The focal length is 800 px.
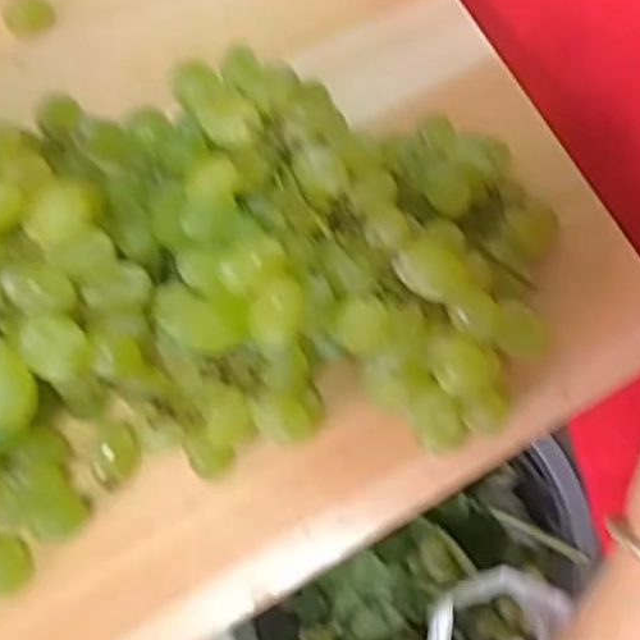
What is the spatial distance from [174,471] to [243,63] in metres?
0.179

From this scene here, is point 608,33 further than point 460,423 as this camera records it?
Yes

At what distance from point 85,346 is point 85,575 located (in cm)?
10.8

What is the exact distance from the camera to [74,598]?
36.2cm

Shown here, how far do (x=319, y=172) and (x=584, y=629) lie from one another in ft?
0.595

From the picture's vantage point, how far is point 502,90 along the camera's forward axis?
1.349 ft

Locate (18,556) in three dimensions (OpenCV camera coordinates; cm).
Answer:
(-12.0, 9.2, 36.0)

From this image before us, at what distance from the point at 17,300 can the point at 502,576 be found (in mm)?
244

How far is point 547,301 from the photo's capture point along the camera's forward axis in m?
0.369

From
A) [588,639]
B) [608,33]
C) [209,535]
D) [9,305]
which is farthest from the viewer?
[608,33]

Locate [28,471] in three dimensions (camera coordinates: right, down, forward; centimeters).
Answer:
(-11.6, 5.8, 35.4)

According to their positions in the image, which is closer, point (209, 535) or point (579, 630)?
point (579, 630)

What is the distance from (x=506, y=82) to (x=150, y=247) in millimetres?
206

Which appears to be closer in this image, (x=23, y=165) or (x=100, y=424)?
(x=23, y=165)

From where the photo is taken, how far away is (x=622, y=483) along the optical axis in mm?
524

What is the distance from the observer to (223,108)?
0.313 metres

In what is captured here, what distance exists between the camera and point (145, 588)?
360 mm

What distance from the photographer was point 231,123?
0.312 m

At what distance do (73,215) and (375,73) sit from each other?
17.7 centimetres

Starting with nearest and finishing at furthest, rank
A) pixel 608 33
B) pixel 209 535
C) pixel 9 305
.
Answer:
pixel 9 305 → pixel 209 535 → pixel 608 33

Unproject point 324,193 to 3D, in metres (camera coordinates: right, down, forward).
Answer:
(0.002, -0.049, 0.306)

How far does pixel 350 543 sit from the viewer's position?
1.193 ft

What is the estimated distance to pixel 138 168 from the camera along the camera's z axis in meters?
0.364
